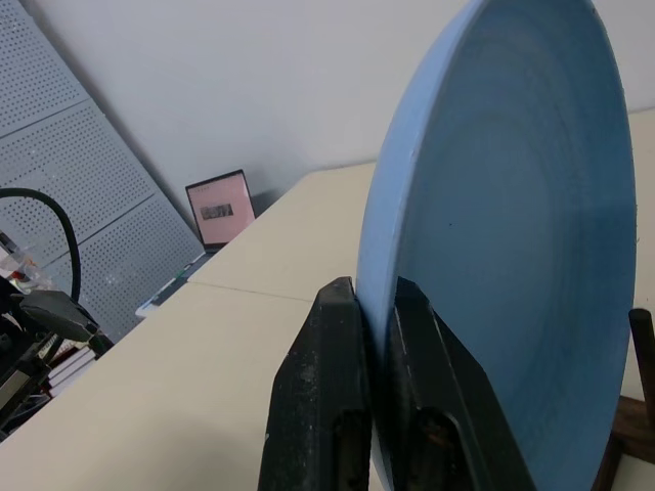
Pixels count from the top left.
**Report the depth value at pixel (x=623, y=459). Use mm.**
218 millimeters.

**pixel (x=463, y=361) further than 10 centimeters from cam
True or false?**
False.

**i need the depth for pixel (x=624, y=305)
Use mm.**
182 millimeters.

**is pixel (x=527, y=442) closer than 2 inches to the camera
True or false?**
False.

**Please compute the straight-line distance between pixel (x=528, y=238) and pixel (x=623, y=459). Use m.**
0.153 meters.

